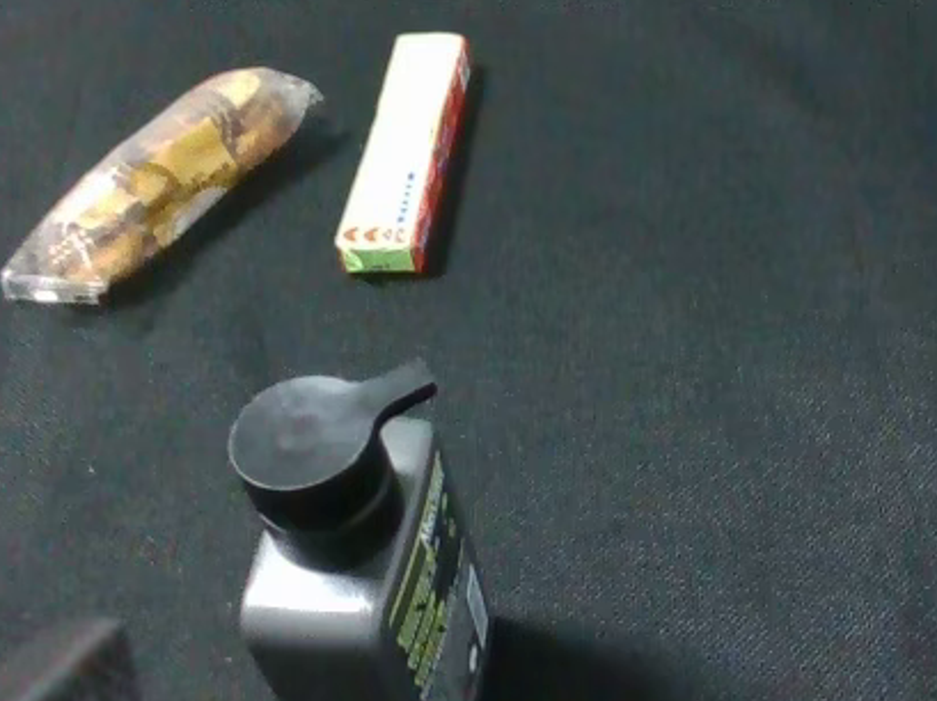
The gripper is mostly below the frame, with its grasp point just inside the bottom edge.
> In which direction and by how much should the end effector translate sideways to align with the white toothpaste carton seen at (392,202)?
A) right 8.2 cm B) left 8.2 cm
B)
> how far till the fingertips are even with the white toothpaste carton seen at (392,202)
A) 41.6 cm B) 241.1 cm C) 74.7 cm D) 134.2 cm
A)
